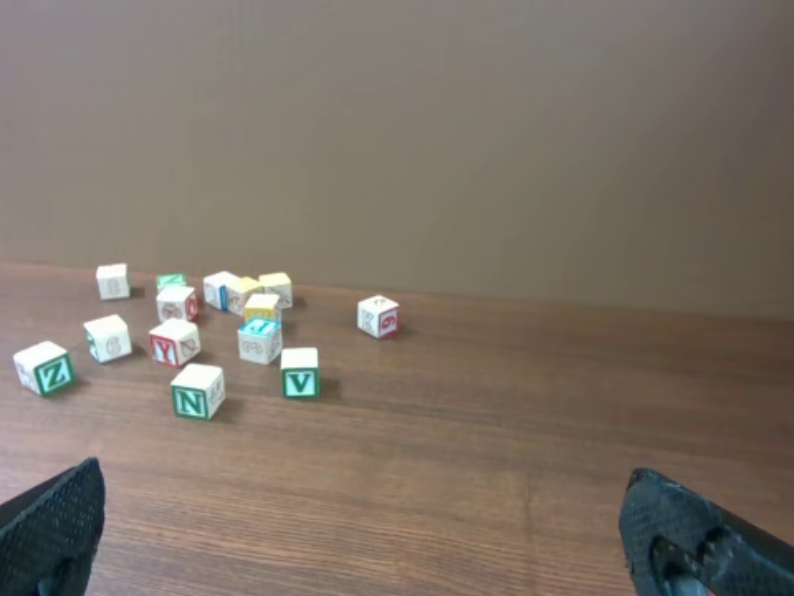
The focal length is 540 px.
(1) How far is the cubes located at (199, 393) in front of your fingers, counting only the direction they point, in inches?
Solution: 10.5 inches
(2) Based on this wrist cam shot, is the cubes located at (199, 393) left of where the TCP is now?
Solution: Yep
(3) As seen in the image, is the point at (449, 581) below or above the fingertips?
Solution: Below
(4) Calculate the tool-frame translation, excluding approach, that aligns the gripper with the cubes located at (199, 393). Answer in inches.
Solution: 5.0 inches left; 6.4 inches down
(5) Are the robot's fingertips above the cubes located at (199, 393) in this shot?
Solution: Nope
